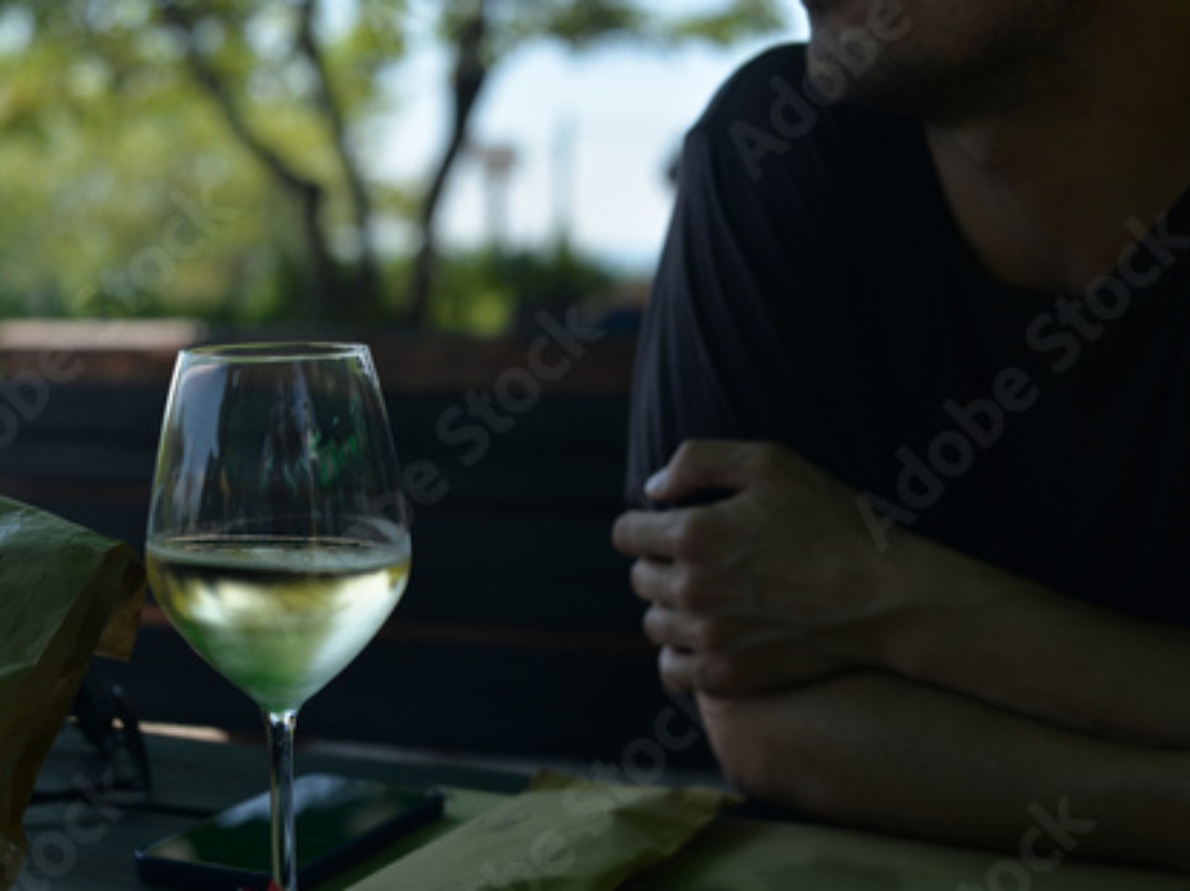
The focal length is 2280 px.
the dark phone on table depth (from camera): 888 millimeters
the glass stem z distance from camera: 791 millimeters
